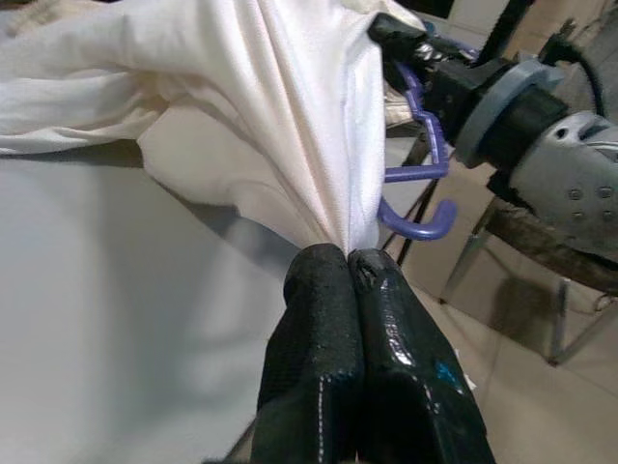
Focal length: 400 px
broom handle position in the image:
Broom handle not visible
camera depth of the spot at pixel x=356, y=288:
7.6 cm
